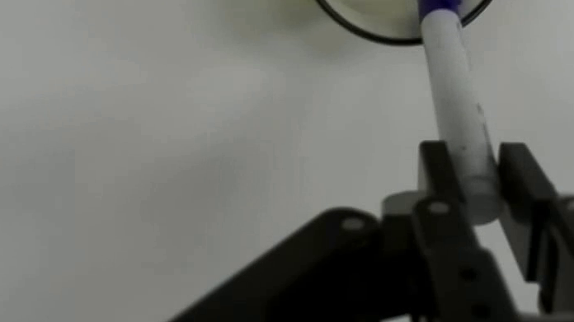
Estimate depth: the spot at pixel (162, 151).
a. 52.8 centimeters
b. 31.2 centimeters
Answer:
b
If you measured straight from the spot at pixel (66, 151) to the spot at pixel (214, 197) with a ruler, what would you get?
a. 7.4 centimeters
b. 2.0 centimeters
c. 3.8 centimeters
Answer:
a
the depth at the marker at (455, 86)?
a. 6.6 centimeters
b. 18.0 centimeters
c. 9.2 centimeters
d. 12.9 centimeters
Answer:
b
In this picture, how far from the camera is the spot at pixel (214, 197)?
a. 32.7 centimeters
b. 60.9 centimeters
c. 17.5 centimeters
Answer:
a
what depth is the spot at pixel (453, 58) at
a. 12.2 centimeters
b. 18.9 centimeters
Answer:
b
